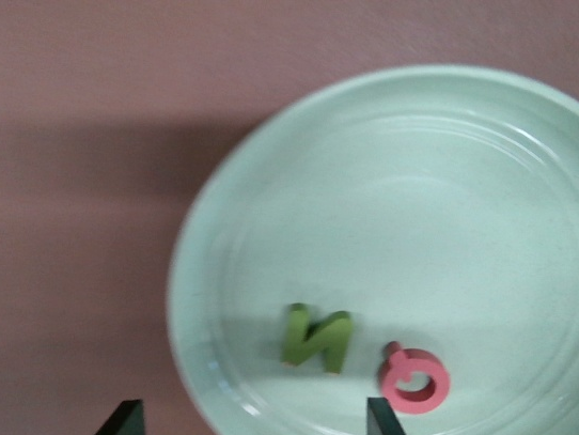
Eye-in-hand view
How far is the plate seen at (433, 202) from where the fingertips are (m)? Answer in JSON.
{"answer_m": 0.111}
